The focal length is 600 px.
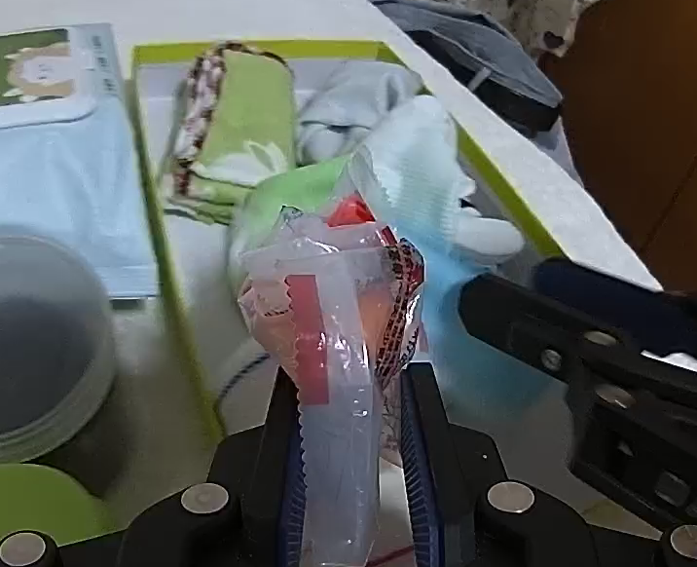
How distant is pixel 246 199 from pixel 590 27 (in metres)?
0.97

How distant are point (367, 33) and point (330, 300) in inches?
15.31

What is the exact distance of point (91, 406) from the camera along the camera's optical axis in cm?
13.6

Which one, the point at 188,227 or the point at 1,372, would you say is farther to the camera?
the point at 188,227

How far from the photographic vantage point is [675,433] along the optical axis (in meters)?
0.09

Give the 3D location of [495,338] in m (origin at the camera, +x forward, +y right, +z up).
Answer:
(0.156, 0.039, -0.015)

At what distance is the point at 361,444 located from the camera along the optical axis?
9.5cm

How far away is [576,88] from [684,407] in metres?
1.07

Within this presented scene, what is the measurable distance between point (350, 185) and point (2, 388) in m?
0.13

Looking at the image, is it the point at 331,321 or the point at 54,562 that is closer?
the point at 54,562

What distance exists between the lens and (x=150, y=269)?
192 mm

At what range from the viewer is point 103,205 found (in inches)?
7.38

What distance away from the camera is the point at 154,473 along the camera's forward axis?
17.8cm

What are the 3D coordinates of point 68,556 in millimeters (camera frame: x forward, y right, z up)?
(72, -39, -39)

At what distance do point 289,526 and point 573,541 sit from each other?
39 millimetres

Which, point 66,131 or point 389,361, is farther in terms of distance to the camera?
point 66,131

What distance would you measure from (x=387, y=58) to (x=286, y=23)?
11.3cm

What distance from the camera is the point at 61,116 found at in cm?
18.1

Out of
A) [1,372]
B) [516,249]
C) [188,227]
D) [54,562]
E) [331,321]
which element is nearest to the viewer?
[54,562]

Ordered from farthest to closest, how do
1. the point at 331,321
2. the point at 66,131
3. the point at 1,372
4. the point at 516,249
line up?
the point at 516,249 → the point at 66,131 → the point at 1,372 → the point at 331,321

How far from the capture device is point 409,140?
0.22m

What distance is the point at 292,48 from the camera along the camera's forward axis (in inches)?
12.68

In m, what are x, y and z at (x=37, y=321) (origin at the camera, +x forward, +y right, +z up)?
(0.142, -0.081, -0.011)
